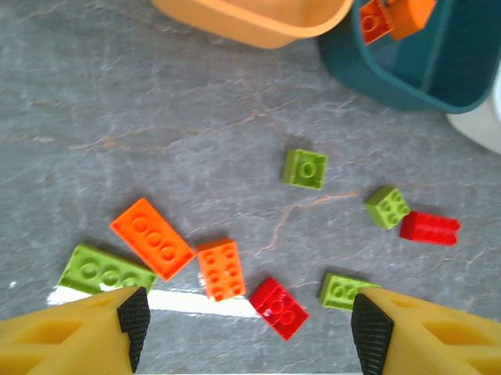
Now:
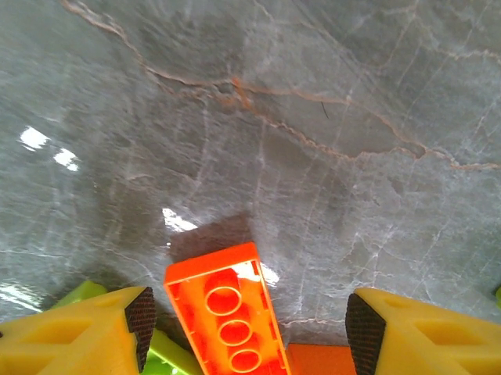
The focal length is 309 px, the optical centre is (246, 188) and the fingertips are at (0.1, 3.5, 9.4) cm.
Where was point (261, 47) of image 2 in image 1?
[107, 123]
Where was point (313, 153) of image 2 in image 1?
[150, 152]
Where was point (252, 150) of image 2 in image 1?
[124, 161]
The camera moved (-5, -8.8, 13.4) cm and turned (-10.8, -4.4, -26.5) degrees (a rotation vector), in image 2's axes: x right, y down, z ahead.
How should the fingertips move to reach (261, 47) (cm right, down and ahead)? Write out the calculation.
Match in image 1: (107, 123)
Lens distortion: small
With the camera's turn undone = (107, 123) rotated by (10.8, 4.4, 26.5) degrees = (183, 9)
Disparity in x = 183 - 261 = -78 px
Pixels from centre = 183 - 246 = -63 px
Depth = (focal length × move right - pixels from centre × move ahead) / disparity = (309 × (-5) - (-63) × 13.4) / (-78) = (-1545 - (-844.2)) / (-78) = -700.8 / (-78) = 9.0 cm
Right of the camera = (x - centre x) × depth / focal length = (261 - 246) × 9.0 / 309 = 0.4 cm
Down from the camera = (y - centre y) × depth / focal length = (47 - 188) × 9.0 / 309 = -4.1 cm
From the fingertips = (right, down, depth) - fingertips = (0.4, -4.1, 9.0) - (0.1, 3.5, 9.4) = (0.3, -7.6, -0.4) cm
Between the fingers? no
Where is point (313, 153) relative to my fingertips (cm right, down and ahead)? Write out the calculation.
Match in image 1: (150, 152)
Lens distortion: small
With the camera's turn undone = (150, 152) rotated by (10.8, 4.4, 26.5) degrees = (211, 58)
Disparity in x = 211 - 313 = -102 px
Pixels from centre = 211 - 246 = -35 px
Depth = (focal length × move right - pixels from centre × move ahead) / disparity = (309 × (-5) - (-35) × 13.4) / (-102) = (-1545 - (-469)) / (-102) = -1076 / (-102) = 10.5 cm
Right of the camera = (x - centre x) × depth / focal length = (313 - 246) × 10.5 / 309 = 2.3 cm
Down from the camera = (y - centre y) × depth / focal length = (153 - 188) × 10.5 / 309 = -1.2 cm
From the fingertips = (right, down, depth) - fingertips = (2.3, -1.2, 10.5) - (0.1, 3.5, 9.4) = (2.2, -4.7, 1.1) cm
Between the fingers? no
